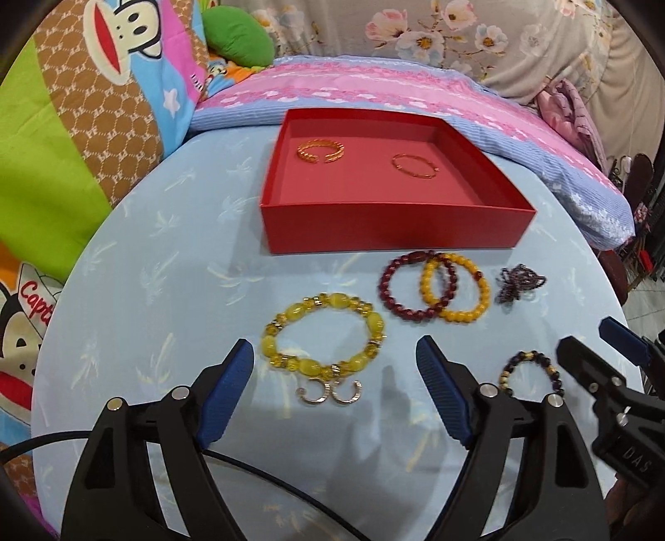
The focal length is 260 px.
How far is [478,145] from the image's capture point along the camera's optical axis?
36.0 centimetres

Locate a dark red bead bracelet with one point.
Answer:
(389, 300)

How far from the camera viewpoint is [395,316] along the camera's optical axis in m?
0.17

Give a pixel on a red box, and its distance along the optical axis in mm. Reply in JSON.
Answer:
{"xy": [395, 233], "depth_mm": 190}

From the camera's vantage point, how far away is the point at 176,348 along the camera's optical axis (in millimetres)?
149

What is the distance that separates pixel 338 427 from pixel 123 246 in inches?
10.33

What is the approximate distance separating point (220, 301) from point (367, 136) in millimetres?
314

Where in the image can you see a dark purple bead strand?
[520, 283]

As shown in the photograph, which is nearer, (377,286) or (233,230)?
(377,286)

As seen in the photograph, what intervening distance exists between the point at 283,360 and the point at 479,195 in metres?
0.28

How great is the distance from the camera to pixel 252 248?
207mm

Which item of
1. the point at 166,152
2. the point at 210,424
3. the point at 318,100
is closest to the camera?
the point at 210,424

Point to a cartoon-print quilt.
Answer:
(83,125)

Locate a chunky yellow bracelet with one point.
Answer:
[310, 366]

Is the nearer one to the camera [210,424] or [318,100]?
[210,424]

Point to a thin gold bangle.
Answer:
(395, 162)

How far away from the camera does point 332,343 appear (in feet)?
0.52

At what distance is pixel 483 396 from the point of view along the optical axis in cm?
6.6

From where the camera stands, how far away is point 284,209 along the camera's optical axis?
0.540 feet

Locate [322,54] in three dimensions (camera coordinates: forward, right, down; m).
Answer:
(0.827, -0.045, -0.948)

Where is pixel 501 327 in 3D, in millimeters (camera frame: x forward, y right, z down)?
(164, 132, 44)

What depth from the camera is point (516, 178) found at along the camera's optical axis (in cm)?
31.8

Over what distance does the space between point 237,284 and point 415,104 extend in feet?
1.57
